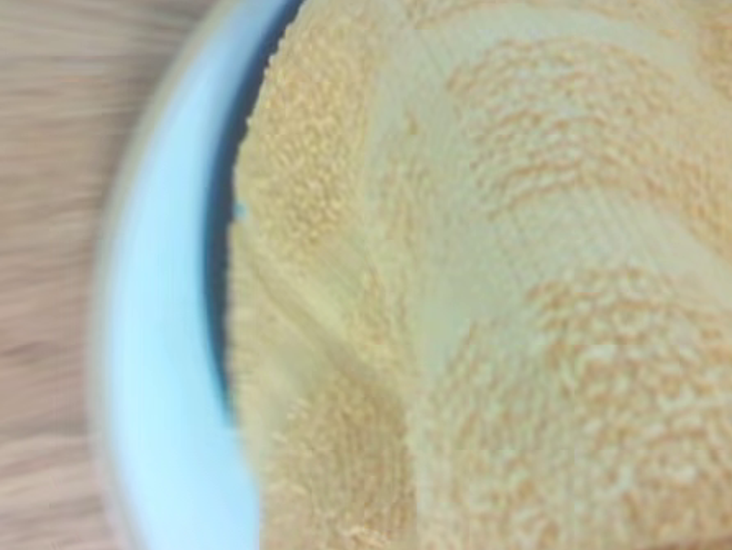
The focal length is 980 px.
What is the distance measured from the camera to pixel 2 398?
0.259 meters

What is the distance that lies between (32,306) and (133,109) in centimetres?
5.9

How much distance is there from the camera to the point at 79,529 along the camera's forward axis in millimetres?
258

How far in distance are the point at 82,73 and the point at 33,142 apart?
0.074 feet

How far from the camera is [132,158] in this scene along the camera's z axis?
0.262 metres

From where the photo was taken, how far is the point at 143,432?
252mm

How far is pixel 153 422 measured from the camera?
0.827 feet

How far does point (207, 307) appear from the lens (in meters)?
0.253

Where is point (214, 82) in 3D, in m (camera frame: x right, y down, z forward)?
(-0.039, -0.049, 0.257)

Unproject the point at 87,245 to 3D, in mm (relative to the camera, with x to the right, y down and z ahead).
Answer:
(-73, -8, 262)

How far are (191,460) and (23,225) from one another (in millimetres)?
76

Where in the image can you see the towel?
(547, 335)

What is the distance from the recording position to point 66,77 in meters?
0.266

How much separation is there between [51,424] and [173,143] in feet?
0.263

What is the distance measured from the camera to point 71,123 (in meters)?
0.265
